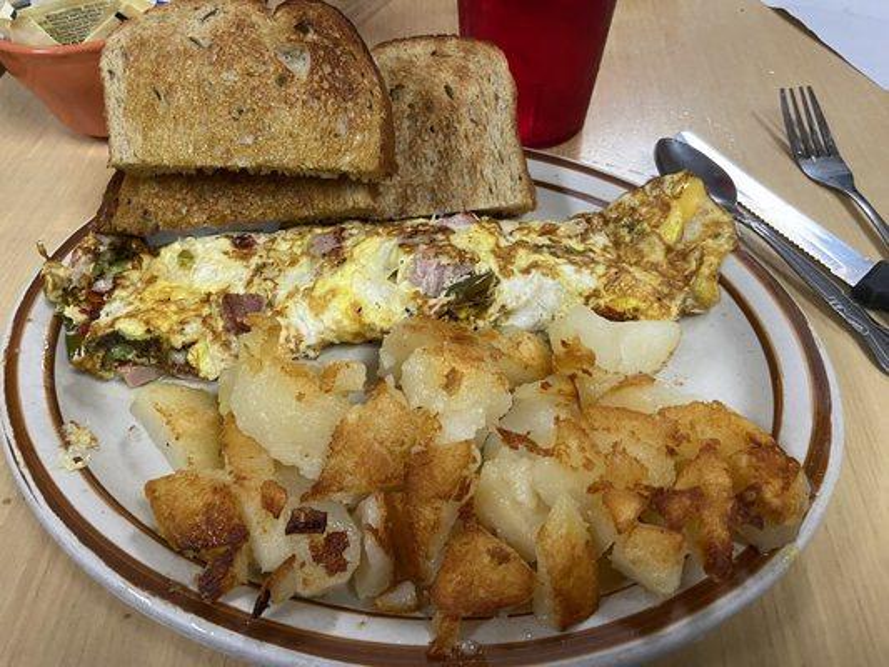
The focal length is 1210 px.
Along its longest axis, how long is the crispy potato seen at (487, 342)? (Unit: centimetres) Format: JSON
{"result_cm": 4.8}
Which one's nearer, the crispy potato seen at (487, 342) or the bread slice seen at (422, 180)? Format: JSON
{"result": "crispy potato"}
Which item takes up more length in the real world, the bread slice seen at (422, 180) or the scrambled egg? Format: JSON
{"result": "scrambled egg"}
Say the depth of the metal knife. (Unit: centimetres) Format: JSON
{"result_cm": 44.3}
